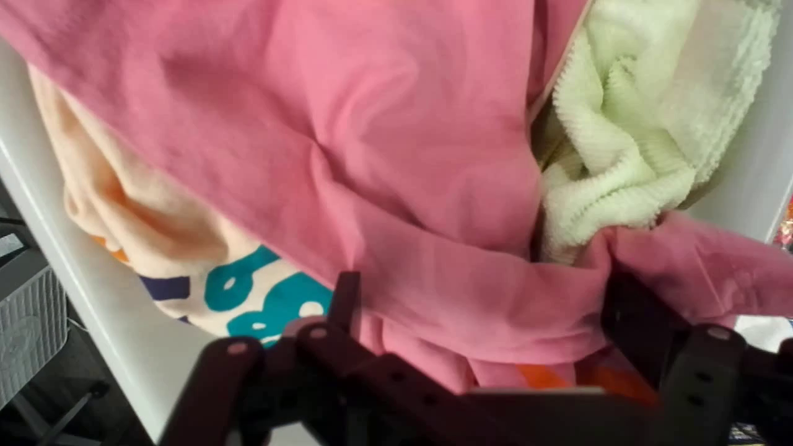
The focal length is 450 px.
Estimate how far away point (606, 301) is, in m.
0.157
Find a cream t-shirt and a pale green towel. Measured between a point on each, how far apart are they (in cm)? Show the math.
Cream t-shirt: at (143, 232), depth ≈ 18.0 cm
Pale green towel: at (610, 154), depth ≈ 14.7 cm
Offset in the image plane ≈ 17.1 cm
Depth offset = 18.0 - 14.7 = 3.3 cm
Distance = sqrt(offset in the image plane^2 + depth offset^2) = sqrt(17.1^2 + 3.3^2) = 17.4 cm
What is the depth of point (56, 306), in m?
1.925
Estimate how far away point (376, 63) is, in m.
0.149
